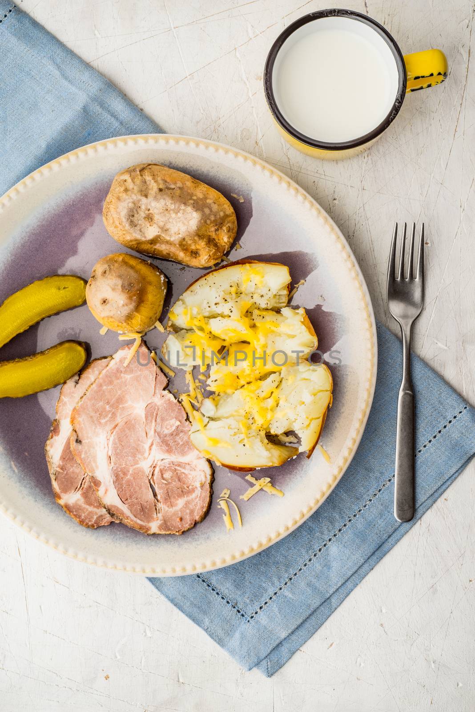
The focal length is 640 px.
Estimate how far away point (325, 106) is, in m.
0.38
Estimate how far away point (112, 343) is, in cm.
42.2
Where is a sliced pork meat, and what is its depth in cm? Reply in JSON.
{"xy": [141, 448], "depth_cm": 43.1}
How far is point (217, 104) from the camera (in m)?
0.42
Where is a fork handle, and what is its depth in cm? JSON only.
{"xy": [405, 441], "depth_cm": 41.4}
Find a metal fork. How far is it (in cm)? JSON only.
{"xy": [404, 317], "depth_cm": 41.5}
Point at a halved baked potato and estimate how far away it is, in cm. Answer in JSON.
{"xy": [249, 366], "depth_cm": 39.7}
